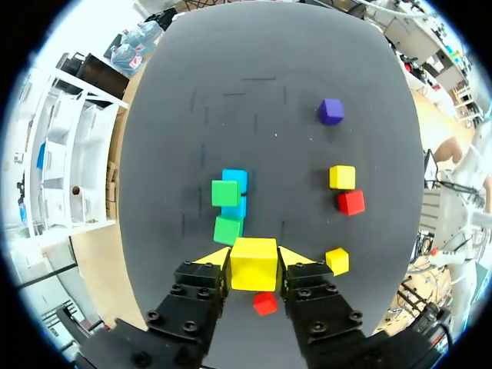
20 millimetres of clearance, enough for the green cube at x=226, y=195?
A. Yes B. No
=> B.
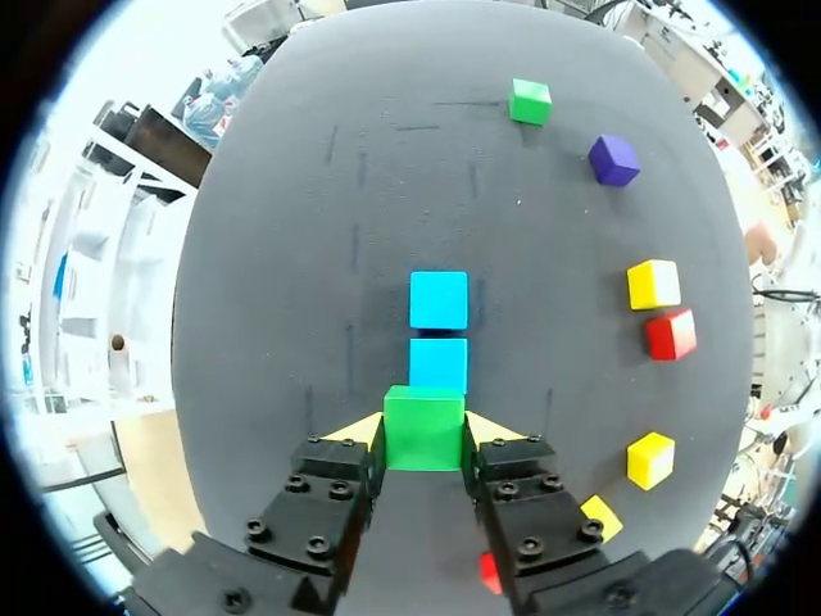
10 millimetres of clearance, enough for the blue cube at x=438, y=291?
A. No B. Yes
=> A.
